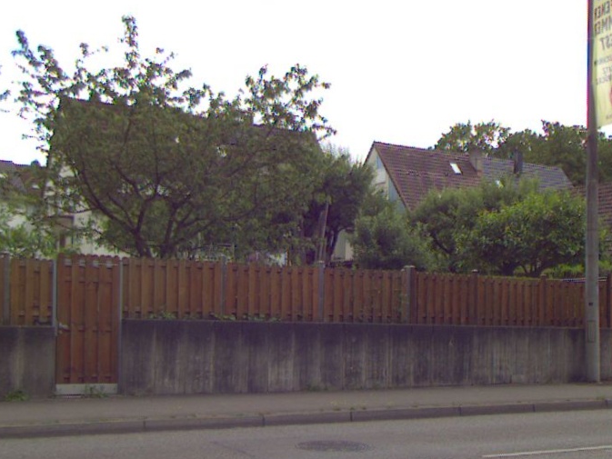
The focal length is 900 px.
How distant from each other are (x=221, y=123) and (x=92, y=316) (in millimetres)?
5977

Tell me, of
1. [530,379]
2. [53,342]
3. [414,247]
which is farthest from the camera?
[414,247]

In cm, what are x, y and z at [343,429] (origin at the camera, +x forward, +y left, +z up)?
(1059, -45, -231)

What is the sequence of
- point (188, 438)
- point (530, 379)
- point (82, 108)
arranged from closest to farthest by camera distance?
point (188, 438) → point (530, 379) → point (82, 108)

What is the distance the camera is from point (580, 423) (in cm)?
1177

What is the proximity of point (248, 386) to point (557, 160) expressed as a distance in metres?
69.8

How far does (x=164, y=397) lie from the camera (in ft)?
41.3

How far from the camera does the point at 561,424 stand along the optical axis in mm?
11525

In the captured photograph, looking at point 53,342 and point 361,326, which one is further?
point 361,326

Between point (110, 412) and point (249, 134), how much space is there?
8.21 meters

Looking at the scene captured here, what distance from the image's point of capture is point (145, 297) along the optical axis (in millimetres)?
14020

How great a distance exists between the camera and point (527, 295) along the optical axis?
59.6 ft

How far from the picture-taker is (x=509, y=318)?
58.9ft

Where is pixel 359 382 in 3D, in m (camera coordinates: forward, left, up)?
(15.66, -0.95, -2.60)

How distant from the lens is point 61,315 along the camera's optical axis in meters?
13.2

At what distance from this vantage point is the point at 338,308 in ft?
51.8

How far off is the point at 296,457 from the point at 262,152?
11531mm

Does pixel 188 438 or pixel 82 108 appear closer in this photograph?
pixel 188 438

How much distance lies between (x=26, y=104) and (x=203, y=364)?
7.98 meters

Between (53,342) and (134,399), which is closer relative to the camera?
(134,399)

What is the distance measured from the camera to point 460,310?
1726 cm

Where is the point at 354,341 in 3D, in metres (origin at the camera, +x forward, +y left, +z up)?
(15.68, -0.85, -1.90)

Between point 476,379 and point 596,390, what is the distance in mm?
2519
